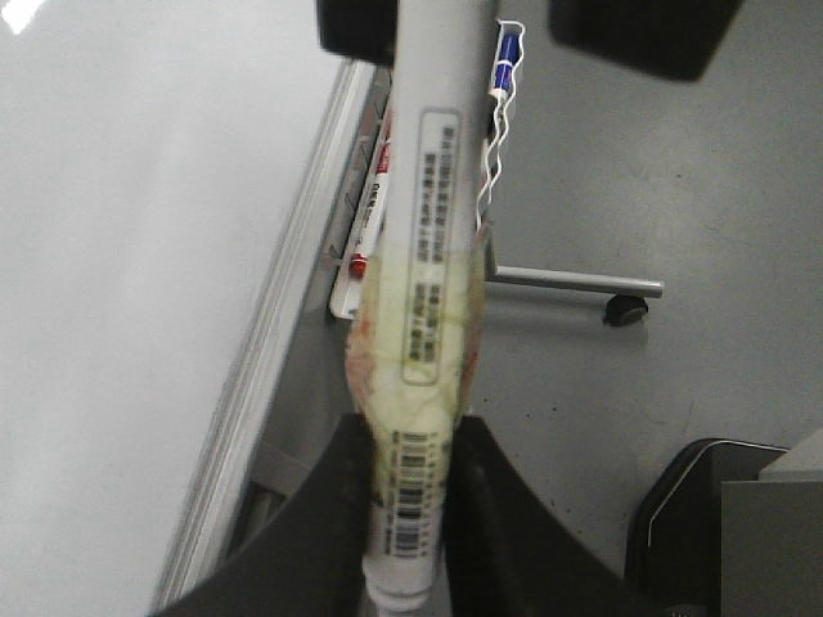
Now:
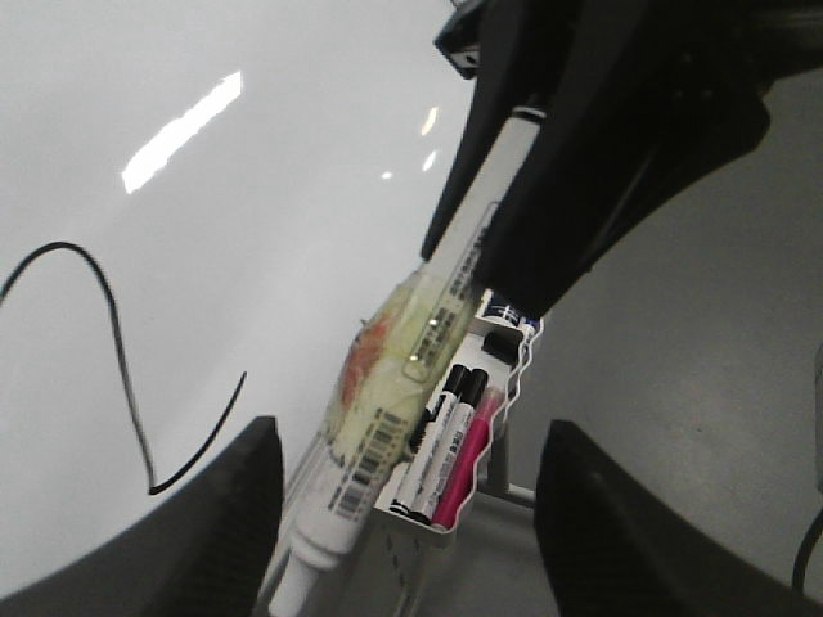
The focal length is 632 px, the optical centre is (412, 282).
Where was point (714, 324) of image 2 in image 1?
hidden
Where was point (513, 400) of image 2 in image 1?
[496, 177]
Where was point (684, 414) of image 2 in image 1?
[663, 163]
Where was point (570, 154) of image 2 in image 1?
moved
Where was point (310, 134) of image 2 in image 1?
out of view
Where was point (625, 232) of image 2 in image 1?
moved
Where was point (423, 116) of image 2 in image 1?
out of view
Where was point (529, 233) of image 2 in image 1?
moved
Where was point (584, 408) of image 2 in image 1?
[561, 177]
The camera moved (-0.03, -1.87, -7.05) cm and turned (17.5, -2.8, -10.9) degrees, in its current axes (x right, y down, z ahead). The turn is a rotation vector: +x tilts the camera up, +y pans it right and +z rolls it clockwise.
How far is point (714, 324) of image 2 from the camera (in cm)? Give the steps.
In image 1: hidden, so can't triangulate
Estimated depth ≈ 144.2 cm
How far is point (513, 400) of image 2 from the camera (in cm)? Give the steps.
In image 1: (496, 177)
Lens distortion: small
With the camera's turn undone = (496, 177) rotated by (-17.5, 2.8, 10.9) degrees = (528, 391)
Disparity in x = 528 - 513 = 15 px
Pixels from centre = 528 - 412 = 116 px
Depth = (focal length * move right - pixels from centre * move ahead) / disparity = (632 * (-0.03) - 116 * (-7.05)) / 15 = (-18.96 - (-817.8)) / 15 = 798.84 / 15 = 53.3 cm
